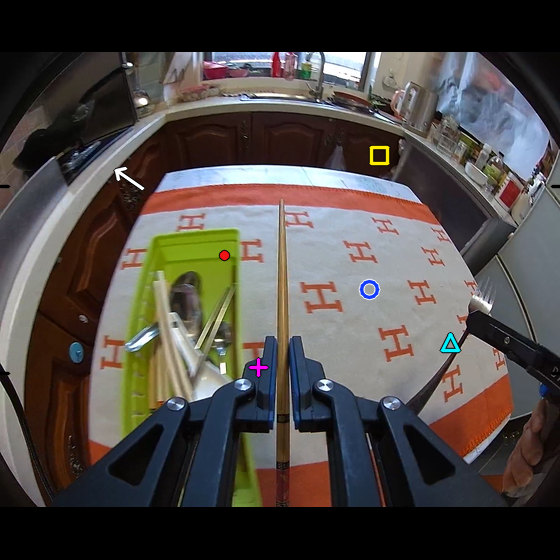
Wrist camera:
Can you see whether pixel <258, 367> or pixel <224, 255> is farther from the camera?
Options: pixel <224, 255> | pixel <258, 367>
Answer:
pixel <224, 255>
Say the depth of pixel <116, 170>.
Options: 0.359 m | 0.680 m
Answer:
0.359 m
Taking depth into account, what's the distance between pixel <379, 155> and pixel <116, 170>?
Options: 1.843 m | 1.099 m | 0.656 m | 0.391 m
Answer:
1.099 m
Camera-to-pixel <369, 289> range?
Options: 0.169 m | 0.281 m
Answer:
0.281 m
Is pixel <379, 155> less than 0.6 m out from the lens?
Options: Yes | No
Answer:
No
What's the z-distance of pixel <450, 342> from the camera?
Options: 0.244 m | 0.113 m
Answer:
0.244 m
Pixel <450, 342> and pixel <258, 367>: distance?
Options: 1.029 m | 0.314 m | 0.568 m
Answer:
0.314 m
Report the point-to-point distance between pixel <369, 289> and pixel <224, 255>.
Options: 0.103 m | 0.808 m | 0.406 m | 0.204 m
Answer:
0.204 m
